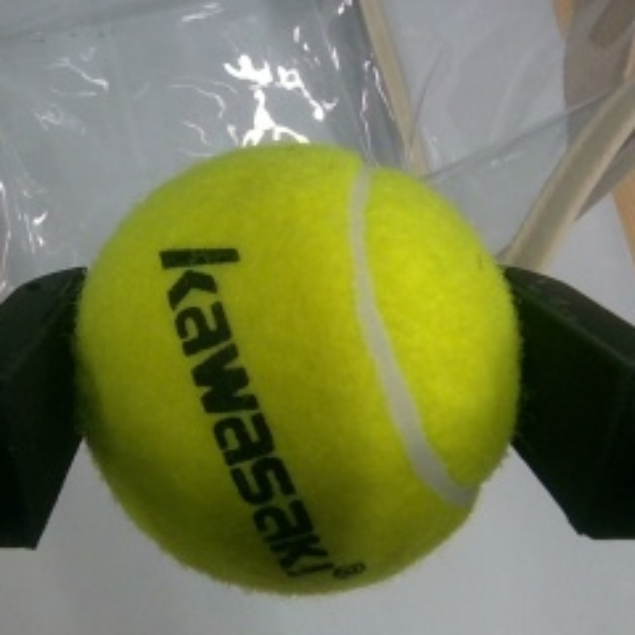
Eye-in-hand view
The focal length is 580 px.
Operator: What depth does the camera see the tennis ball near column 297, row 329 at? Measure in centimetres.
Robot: Close to 6.8 cm.
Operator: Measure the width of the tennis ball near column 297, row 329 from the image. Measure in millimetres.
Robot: Looks like 63 mm.
